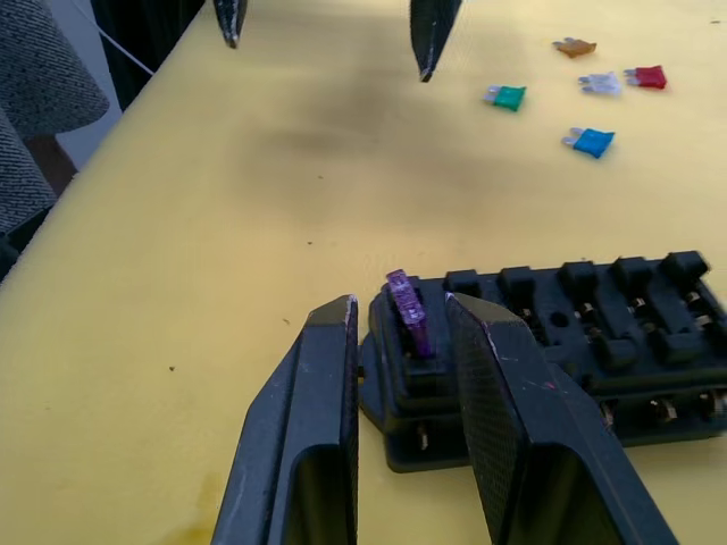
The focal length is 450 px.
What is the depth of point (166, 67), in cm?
25.2
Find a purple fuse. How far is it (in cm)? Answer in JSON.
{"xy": [412, 312], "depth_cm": 11.3}
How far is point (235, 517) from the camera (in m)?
0.054
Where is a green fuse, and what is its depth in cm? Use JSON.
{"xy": [506, 97], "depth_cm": 22.9}
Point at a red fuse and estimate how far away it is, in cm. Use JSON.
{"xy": [652, 76], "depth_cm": 25.0}
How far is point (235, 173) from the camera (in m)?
0.194
